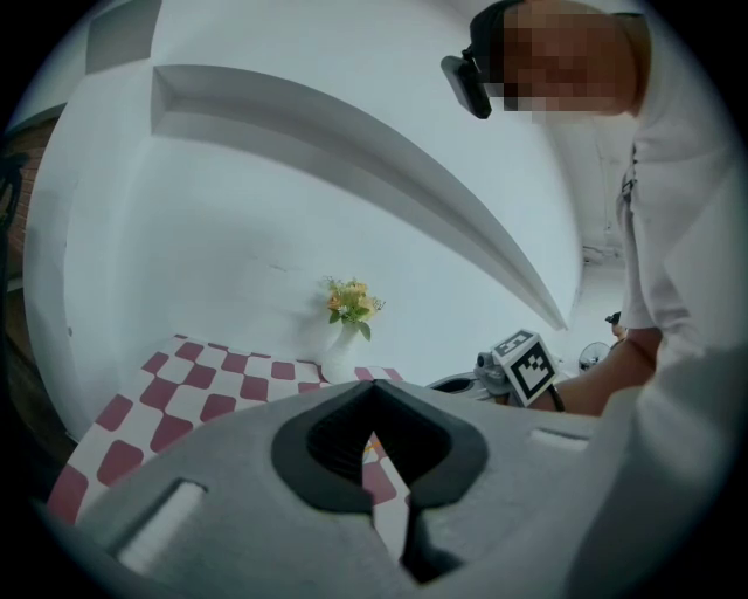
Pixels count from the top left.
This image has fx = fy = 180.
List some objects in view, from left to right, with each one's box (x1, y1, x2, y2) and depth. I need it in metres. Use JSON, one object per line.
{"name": "white vase", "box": [320, 323, 359, 384], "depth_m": 0.492}
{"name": "yellow flower bouquet", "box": [325, 277, 385, 340], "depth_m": 0.433}

